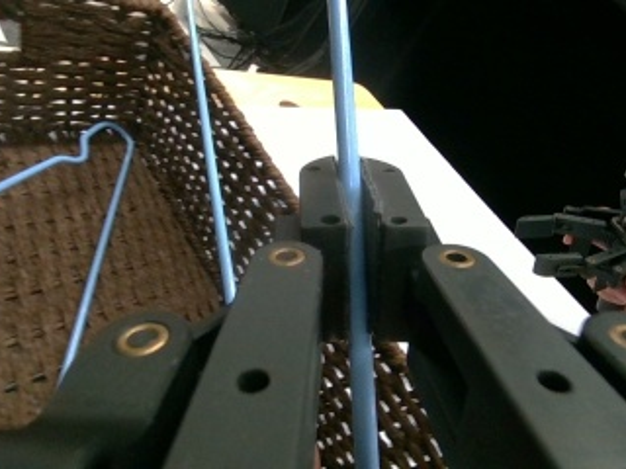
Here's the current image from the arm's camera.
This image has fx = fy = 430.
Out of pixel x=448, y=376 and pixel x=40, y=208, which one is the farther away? Pixel x=40, y=208
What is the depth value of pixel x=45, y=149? 12.7 inches
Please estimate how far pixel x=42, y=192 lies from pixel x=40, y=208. 0.6 inches
